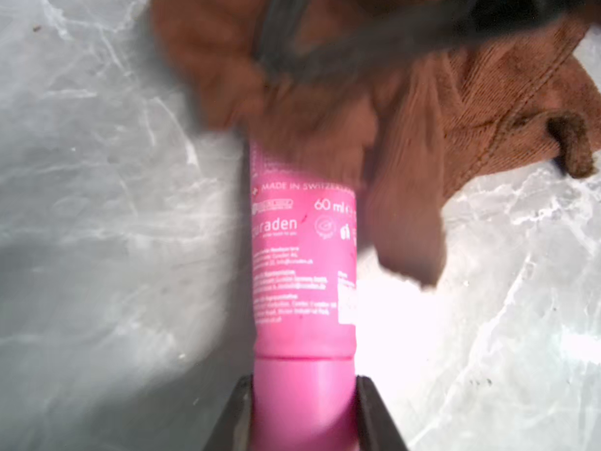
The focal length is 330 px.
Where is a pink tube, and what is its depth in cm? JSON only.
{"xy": [304, 437], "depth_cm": 8.1}
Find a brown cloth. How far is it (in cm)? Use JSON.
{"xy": [501, 105], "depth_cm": 15.1}
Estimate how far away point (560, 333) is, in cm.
14.4
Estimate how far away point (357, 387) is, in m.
0.091
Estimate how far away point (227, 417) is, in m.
0.077
